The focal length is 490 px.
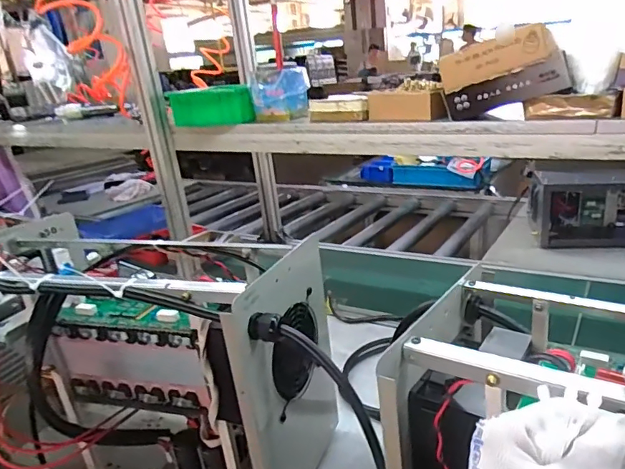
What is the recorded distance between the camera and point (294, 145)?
3.450 feet

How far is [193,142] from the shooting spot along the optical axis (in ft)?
4.214

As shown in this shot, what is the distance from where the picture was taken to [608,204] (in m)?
1.257

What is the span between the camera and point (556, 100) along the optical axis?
2.483 feet

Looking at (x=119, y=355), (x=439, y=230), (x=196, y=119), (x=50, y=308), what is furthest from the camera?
(x=439, y=230)

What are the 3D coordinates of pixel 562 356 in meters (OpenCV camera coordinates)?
(0.192, 0.094, 0.350)

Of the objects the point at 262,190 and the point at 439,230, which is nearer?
the point at 262,190

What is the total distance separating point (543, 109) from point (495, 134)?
8.6 centimetres

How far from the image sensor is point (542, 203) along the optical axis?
1.276m

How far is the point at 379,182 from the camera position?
2.186 m

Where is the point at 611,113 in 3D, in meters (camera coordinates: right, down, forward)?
(0.461, -0.187, 0.708)

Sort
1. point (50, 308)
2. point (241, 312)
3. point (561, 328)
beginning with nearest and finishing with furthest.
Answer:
point (241, 312), point (50, 308), point (561, 328)

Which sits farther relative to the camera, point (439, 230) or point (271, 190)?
point (439, 230)

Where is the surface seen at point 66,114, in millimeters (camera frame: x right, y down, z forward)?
(-783, -384, 1770)

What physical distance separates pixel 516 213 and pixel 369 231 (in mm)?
517

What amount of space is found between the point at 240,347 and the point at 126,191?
2328mm

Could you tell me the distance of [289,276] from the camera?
1.845 feet

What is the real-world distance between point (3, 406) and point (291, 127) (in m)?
0.667

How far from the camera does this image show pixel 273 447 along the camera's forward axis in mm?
541

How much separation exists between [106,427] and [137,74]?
0.842 m

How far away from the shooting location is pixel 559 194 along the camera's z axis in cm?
125.2

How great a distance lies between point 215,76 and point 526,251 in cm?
129.7
